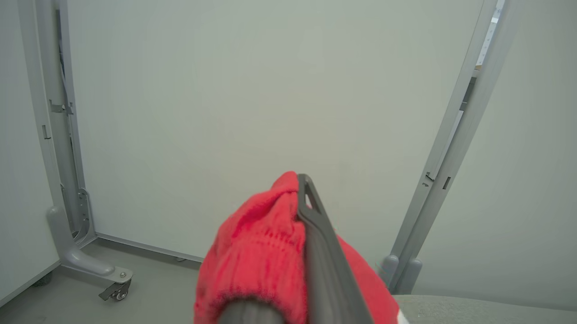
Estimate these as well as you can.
From the camera's point of view, which is nearer: point column 138, row 193 or point column 138, row 29?
Answer: point column 138, row 29
How much further from the lens than point column 356, row 29 is point column 231, row 150? (Unit: cm) Leave out the unit.
Answer: 11.8
How far is point column 520, row 149 from where the picture was taken? (Unit: cm) Leave out the unit.
Answer: 51.7
Distance between point column 231, row 150 and point column 520, row 149 please
(Unit: cm) Leave out the unit.
Answer: 72.4
